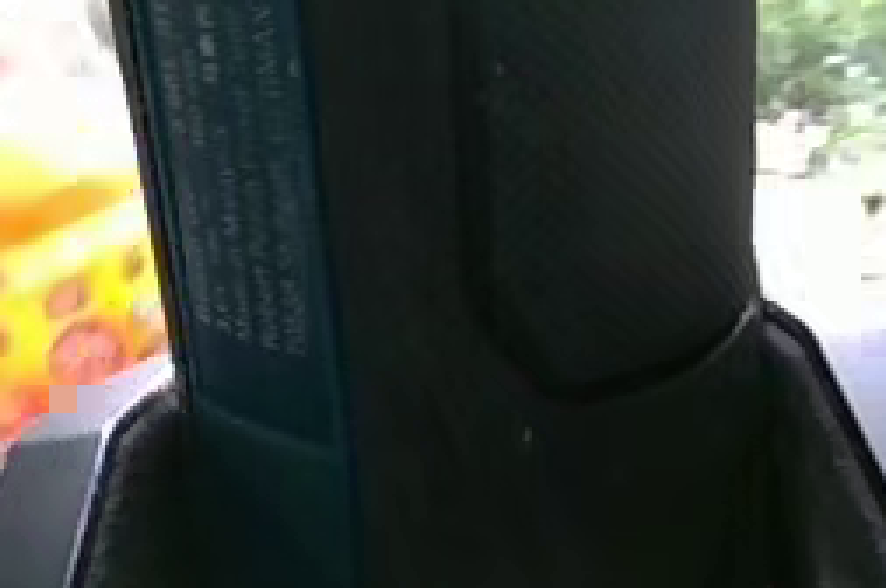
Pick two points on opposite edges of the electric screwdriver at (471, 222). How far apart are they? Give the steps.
True size ≈ 3.4 cm
Endpoints: (156, 230), (748, 216)
Size in pixels = √((748 − 156)² + (230 − 216)²) = 592 px
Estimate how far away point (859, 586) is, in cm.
6.9
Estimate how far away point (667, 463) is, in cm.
7.8
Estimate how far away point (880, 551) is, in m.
0.07
